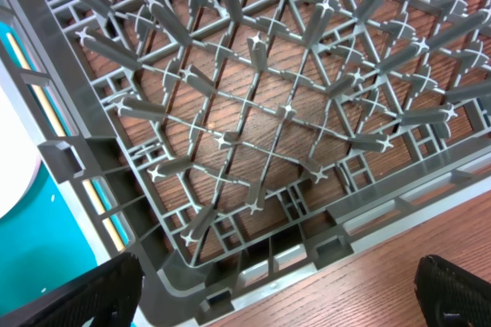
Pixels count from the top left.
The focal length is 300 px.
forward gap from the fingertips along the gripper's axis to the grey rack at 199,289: 10.9 centimeters
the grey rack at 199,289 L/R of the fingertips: left
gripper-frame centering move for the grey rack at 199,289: 6.7 centimeters left and 12.9 centimeters down
